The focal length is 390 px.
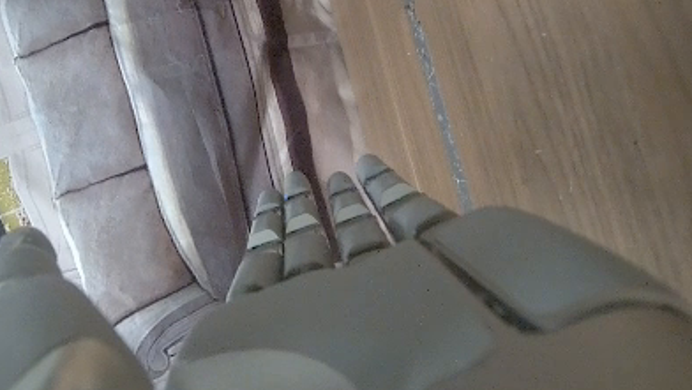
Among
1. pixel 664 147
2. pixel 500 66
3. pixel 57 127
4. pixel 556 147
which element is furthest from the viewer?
pixel 57 127

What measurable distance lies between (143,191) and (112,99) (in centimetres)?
12.4

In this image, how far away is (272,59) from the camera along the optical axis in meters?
0.54

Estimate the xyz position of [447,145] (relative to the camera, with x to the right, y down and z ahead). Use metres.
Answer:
(0.071, -0.034, 0.314)

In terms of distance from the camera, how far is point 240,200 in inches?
20.92

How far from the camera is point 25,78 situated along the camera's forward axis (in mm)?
463

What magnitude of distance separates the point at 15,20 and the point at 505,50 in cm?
59.9

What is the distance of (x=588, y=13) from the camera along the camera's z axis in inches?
6.46

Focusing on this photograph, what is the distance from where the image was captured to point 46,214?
19.09 inches

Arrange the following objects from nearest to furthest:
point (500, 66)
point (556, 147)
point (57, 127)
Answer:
1. point (556, 147)
2. point (500, 66)
3. point (57, 127)

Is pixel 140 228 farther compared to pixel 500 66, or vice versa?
pixel 140 228

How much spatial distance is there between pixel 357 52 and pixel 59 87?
0.41m

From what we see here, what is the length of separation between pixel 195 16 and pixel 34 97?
25.0 cm

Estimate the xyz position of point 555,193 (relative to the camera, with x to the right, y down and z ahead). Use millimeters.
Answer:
(96, -1, 212)

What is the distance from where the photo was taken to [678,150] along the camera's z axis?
5.84 inches

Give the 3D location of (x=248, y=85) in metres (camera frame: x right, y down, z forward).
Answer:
(-0.137, -0.139, 0.522)

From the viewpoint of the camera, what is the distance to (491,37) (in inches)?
8.85

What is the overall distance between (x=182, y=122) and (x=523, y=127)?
0.41 m

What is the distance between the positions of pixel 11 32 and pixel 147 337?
430mm

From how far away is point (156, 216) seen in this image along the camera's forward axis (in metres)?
0.49

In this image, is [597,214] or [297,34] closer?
[597,214]

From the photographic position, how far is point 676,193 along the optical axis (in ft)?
0.50
